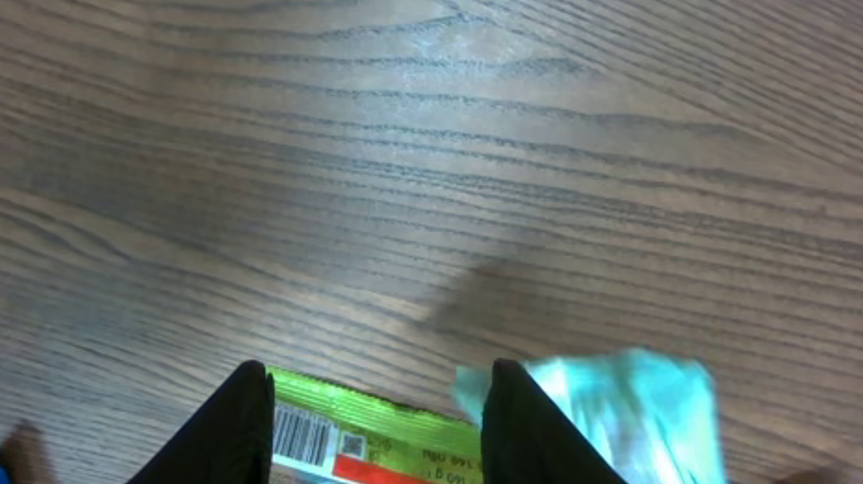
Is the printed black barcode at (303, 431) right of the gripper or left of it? left
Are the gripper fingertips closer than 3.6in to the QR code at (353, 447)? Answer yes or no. no
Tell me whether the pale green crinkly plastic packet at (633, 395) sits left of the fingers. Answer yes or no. no
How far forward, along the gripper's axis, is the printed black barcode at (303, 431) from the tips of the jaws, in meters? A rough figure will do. 0.10m
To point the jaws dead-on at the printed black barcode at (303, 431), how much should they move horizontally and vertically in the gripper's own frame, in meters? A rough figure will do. left: 0.03m, then down: 0.12m
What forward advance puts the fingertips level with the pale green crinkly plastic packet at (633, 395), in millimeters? 136mm
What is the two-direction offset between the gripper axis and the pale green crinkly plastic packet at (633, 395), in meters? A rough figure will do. right: 0.12m, then down: 0.14m
